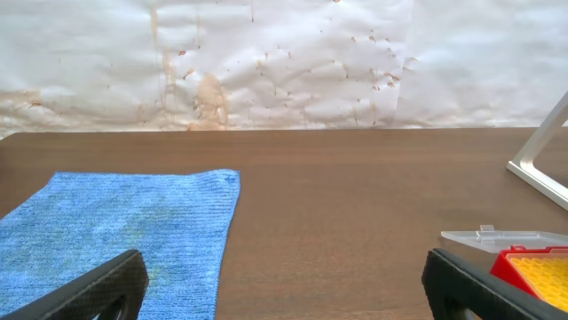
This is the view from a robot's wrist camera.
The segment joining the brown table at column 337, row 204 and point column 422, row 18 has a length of 15.8 inches.
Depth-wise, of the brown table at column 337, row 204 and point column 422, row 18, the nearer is the brown table at column 337, row 204.
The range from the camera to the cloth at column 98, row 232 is 13.5 inches.
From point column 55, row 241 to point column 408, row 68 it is 25.2 inches.
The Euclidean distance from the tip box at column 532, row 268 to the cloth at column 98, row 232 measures 17.3 inches.
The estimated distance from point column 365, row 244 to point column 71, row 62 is 24.4 inches.
